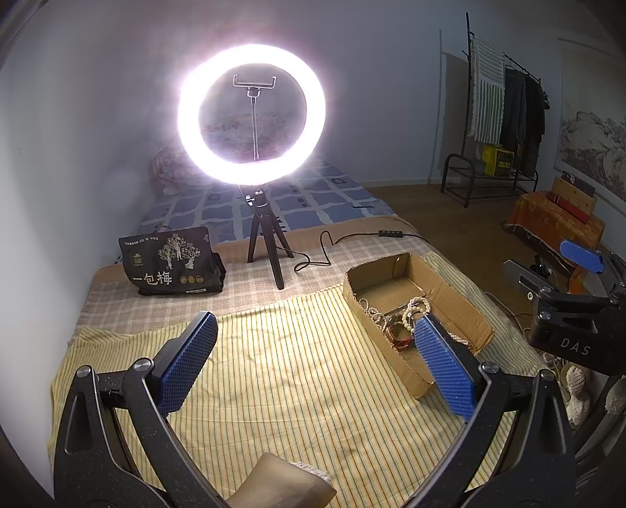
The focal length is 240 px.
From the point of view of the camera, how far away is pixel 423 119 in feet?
5.707

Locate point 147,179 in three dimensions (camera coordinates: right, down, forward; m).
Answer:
(-0.813, -0.328, 0.949)

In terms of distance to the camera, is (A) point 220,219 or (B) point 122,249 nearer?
(B) point 122,249

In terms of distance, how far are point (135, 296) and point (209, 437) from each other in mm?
389

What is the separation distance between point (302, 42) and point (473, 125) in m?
1.446

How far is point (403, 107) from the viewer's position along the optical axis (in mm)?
1649

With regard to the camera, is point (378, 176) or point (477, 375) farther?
point (378, 176)

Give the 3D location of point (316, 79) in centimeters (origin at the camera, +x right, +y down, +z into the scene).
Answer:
(0.5, -29.0, 34.7)

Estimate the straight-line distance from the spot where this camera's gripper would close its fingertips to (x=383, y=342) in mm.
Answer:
250

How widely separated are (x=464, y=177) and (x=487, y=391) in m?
2.693

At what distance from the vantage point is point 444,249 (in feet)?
3.943

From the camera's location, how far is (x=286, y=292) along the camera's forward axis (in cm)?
49.1

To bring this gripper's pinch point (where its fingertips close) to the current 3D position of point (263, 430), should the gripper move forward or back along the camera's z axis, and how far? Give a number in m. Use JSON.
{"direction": "forward", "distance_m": 0.123}

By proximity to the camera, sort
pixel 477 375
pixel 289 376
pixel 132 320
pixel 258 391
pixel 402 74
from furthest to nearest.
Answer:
pixel 402 74
pixel 132 320
pixel 289 376
pixel 258 391
pixel 477 375

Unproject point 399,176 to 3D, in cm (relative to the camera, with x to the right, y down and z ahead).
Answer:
(76.7, -62.9, 200.0)

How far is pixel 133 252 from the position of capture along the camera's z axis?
0.424 metres

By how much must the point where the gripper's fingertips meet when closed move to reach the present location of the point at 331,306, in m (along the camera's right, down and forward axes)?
(0.035, 0.080, 0.323)

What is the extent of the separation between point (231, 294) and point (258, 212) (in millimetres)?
181

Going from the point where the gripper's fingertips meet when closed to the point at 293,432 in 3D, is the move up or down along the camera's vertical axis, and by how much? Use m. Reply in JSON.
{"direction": "down", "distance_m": 0.216}

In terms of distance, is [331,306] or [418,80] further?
[418,80]

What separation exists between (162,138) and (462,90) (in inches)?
99.34

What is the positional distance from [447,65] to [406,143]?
94.1 cm

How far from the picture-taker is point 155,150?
3.319 ft

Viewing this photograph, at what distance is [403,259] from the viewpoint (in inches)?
19.21

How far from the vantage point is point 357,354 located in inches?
14.24

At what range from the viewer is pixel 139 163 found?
85.9 cm

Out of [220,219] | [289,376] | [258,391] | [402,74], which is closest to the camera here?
[258,391]
